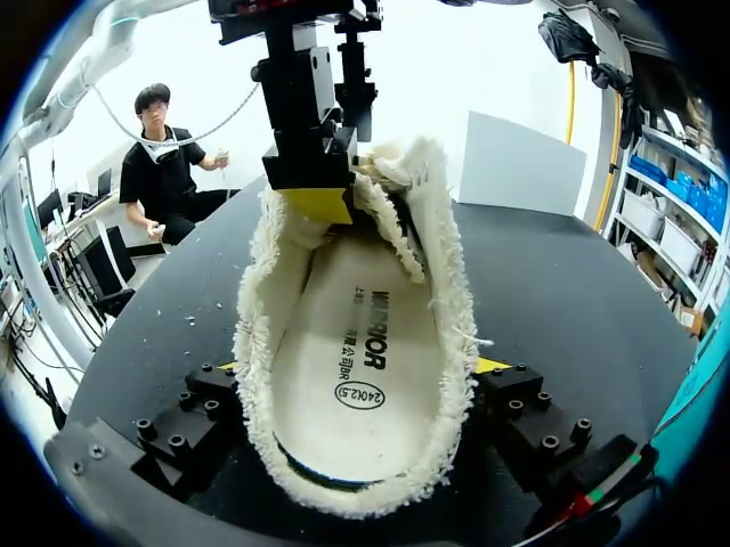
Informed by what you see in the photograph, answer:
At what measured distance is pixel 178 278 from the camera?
6.81 inches

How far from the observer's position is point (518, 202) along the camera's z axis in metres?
0.333

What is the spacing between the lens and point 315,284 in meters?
0.128

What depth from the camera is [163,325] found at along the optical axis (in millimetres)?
126

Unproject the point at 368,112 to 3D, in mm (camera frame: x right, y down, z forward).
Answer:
(2, -112, 144)

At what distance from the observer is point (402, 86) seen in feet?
3.318

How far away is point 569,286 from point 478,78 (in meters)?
1.495

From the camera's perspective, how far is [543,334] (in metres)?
0.129

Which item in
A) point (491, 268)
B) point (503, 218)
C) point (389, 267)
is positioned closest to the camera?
point (389, 267)

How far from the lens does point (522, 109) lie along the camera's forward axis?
104.8cm

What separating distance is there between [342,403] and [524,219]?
1.171 feet

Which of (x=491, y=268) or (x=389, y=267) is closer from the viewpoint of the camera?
(x=389, y=267)

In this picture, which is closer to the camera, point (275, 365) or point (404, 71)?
point (275, 365)

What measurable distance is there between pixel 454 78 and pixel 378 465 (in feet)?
5.149

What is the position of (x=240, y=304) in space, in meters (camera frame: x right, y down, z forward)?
(-0.042, 0.011, 0.072)

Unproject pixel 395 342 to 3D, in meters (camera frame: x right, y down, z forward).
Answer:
(0.013, 0.031, 0.101)

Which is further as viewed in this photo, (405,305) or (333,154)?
(405,305)

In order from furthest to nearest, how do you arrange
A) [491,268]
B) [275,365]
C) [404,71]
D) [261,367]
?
[404,71], [491,268], [275,365], [261,367]

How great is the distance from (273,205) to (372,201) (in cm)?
5.6

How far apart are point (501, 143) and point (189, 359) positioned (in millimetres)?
420

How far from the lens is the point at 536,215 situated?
0.320 metres

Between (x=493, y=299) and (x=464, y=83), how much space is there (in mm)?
1467

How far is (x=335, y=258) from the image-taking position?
145 millimetres
